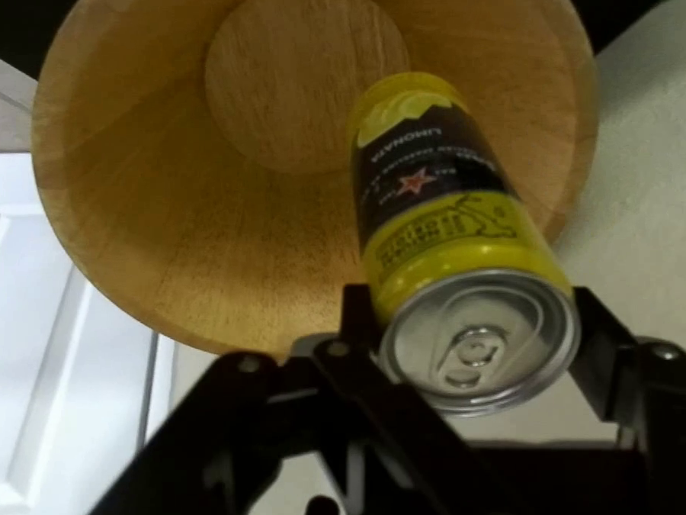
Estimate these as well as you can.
Q1. Give me the difference in range between pixel (117, 386) and pixel (539, 49), the first being farther.
A1. 22.4 inches

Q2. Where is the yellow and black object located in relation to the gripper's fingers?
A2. The yellow and black object is between the gripper's fingers.

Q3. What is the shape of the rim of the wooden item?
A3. Round

Q4. Which sits closer to the camera, pixel (546, 94) or pixel (42, 465), in this frame?
A4. pixel (546, 94)

Q5. distance from camera to the can seen at (440, 188)?
A5. 6.1 inches

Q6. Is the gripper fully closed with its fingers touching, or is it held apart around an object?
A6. Held apart around an object

